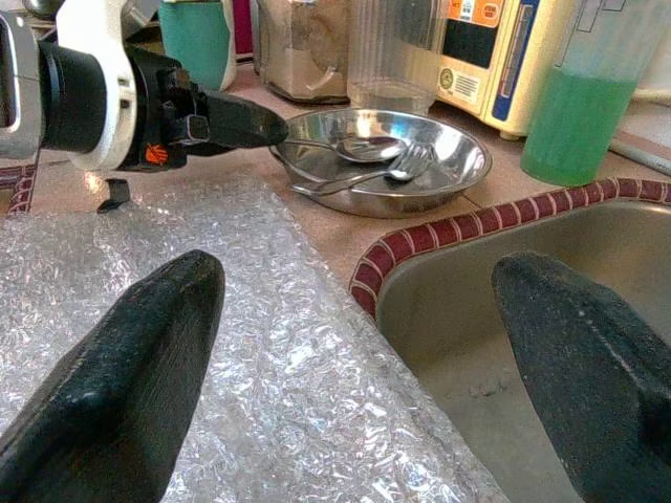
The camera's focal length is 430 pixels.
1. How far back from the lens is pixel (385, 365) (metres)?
around 0.15 metres
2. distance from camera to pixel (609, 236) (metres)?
around 0.35 metres
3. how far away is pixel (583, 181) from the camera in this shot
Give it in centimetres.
around 33 centimetres
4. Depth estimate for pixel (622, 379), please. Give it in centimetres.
around 6 centimetres
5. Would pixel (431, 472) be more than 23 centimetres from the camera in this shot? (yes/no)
no
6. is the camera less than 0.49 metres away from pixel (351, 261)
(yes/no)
yes
